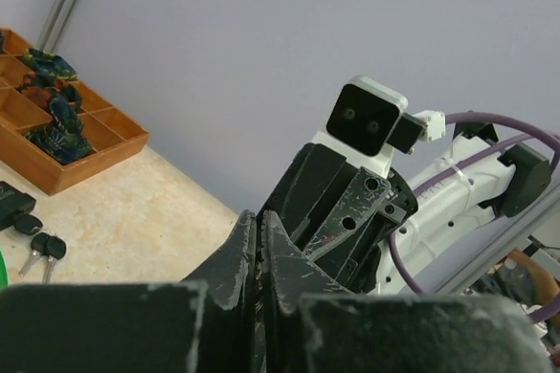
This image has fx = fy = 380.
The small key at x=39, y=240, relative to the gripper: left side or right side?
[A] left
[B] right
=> [A]
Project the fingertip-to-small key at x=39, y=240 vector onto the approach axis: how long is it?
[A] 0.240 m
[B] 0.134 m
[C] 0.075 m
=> [B]
